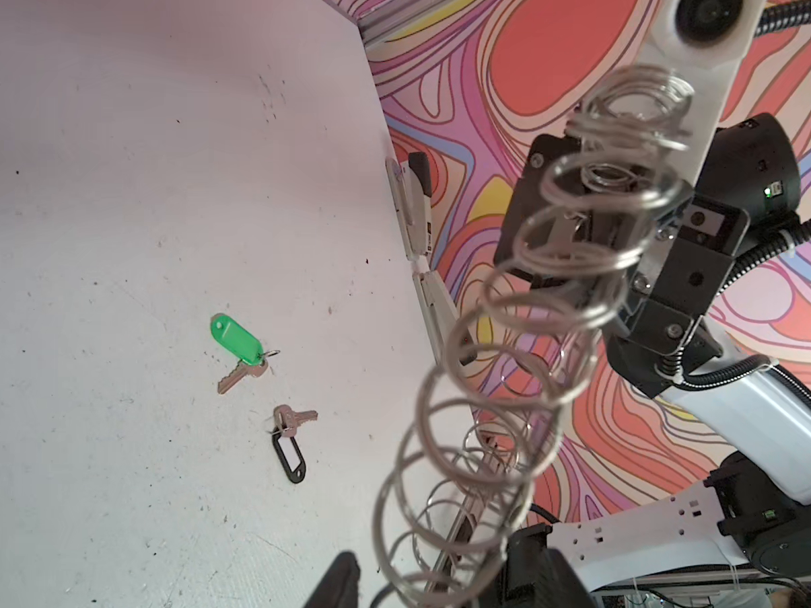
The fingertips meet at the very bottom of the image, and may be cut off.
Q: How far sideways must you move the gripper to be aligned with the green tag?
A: left: 6.6 inches
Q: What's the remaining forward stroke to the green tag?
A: 9.7 inches
